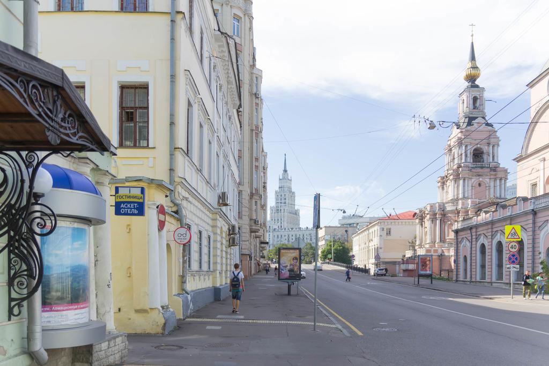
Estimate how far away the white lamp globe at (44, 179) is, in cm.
664.5
